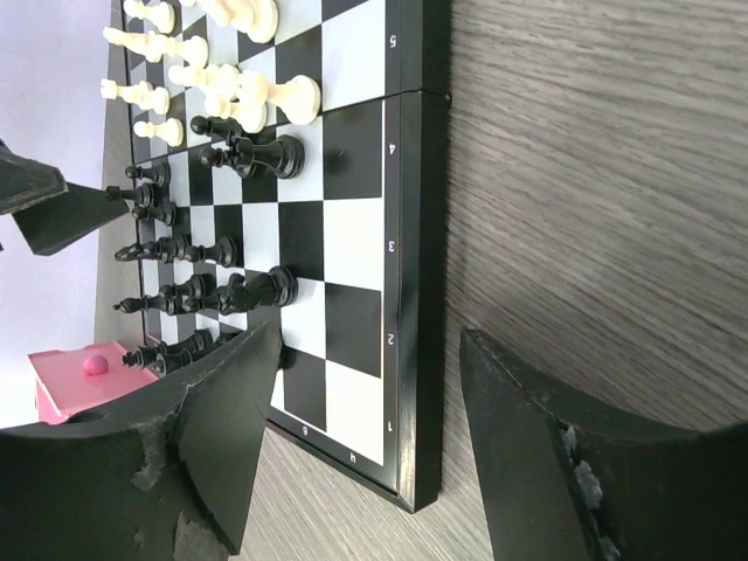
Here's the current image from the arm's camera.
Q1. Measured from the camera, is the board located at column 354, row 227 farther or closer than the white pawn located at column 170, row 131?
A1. closer

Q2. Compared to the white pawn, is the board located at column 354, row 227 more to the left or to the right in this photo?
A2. right

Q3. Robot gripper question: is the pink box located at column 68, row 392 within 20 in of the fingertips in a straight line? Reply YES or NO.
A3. YES.

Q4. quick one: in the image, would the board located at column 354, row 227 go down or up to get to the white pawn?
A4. up

